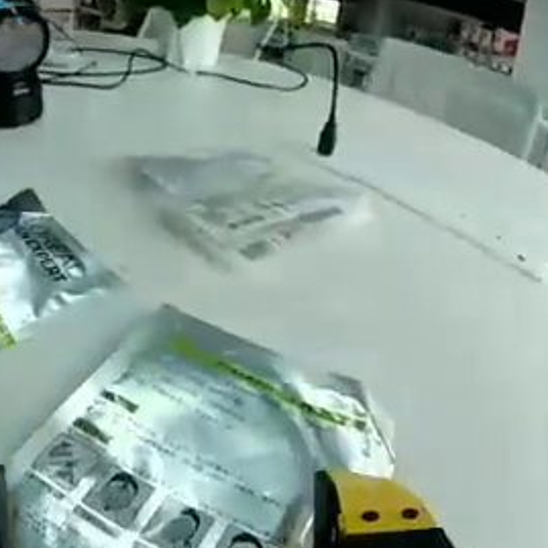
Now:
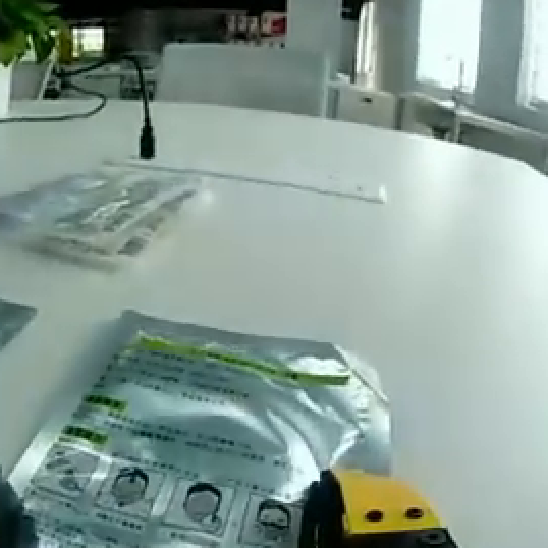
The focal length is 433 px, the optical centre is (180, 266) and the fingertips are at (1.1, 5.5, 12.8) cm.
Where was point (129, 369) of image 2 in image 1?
[151, 372]
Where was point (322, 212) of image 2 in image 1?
[470, 273]
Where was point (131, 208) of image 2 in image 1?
[267, 210]
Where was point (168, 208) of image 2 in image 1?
[307, 220]
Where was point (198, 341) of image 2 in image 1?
[229, 354]
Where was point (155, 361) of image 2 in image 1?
[181, 369]
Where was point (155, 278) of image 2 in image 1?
[262, 288]
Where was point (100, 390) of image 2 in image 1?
[119, 388]
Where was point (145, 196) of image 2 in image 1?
[288, 201]
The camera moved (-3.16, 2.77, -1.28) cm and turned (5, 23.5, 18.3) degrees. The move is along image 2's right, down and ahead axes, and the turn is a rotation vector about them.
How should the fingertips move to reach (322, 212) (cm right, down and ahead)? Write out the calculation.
In image 1: (470, 273)
Lens distortion: too large to triangulate
Depth ≈ 34.1 cm
Right of the camera ≈ 11.7 cm
Down from the camera ≈ -4.4 cm
From the fingertips = (right, down, depth) - fingertips = (11.7, -4.4, 34.1) - (1.1, 5.5, 12.8) = (10.6, -9.9, 21.3) cm
Between the fingers? no
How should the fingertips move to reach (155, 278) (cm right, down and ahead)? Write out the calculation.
In image 1: (262, 288)
Lens distortion: small
Without the rotation = (262, 288) rotated by (-5, -23.5, -18.3) degrees = (94, 328)
Disparity in x = 94 - 155 = -61 px
Pixels from centre = 94 - 180 = -86 px
Depth = (focal length × move right - pixels from centre × move ahead) / disparity = (433 × (-3.16) - (-86) × (-1.28)) / (-61) = (-1368.28 - 110.08) / (-61) = -1478.36 / (-61) = 24.2 cm
Right of the camera = (x - centre x) × depth / focal length = (155 - 180) × 24.2 / 433 = -1.4 cm
Down from the camera = (y - centre y) × depth / focal length = (278 - 266) × 24.2 / 433 = 0.7 cm
From the fingertips = (right, down, depth) - fingertips = (-1.4, 0.7, 24.2) - (1.1, 5.5, 12.8) = (-2.5, -4.8, 11.4) cm
Between the fingers? no
